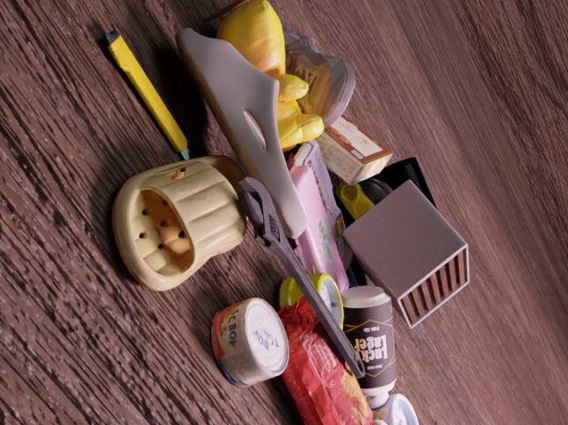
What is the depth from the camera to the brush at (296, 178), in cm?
110.6
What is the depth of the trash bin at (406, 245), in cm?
115.2
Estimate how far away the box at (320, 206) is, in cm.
108.1
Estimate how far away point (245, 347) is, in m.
0.83
